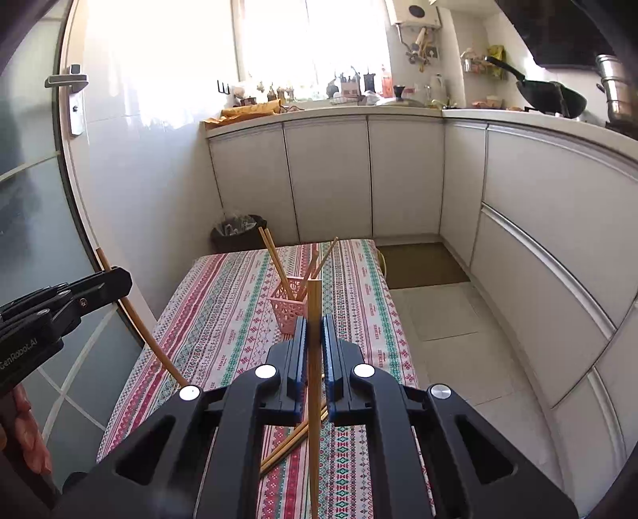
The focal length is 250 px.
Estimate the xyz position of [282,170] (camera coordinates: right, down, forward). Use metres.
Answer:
(-0.159, -0.459, 1.138)

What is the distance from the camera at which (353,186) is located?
1167mm

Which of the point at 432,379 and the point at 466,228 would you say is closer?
the point at 432,379

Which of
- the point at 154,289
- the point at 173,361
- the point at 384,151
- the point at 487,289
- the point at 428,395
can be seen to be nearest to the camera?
the point at 428,395

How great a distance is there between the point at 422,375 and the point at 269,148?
1.143 m

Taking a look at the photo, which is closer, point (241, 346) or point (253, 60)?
point (241, 346)

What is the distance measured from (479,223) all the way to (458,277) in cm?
31.6

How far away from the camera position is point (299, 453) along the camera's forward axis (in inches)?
10.89

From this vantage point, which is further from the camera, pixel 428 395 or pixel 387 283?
pixel 387 283

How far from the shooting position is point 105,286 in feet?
0.344

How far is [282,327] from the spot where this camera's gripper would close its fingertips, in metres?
0.378

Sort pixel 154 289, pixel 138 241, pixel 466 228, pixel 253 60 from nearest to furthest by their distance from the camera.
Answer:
pixel 138 241
pixel 154 289
pixel 466 228
pixel 253 60

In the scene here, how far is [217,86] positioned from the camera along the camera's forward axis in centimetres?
108.2

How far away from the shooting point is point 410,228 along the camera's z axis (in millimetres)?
1275

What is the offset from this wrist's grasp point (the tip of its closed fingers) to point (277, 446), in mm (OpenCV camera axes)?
(-57, 234, 160)

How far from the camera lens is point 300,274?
0.675m

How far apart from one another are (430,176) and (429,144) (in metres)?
0.168

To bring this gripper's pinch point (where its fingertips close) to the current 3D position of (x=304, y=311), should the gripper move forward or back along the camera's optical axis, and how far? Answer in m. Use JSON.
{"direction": "forward", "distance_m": 0.309}

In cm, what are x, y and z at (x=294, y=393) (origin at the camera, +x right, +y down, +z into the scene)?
(-0.7, 4.2, 7.2)

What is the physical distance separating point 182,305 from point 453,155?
1.244 meters

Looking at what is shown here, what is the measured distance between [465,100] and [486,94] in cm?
18.3

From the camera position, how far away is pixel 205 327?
1.721ft

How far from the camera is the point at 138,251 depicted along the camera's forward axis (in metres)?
0.616

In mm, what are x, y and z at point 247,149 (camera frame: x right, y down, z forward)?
(-331, -561, 1082)

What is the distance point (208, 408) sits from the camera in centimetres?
6.3

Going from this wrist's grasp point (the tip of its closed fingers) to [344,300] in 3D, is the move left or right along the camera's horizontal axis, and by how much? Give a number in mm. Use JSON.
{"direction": "right", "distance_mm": 68}

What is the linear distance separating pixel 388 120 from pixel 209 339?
113.2 cm
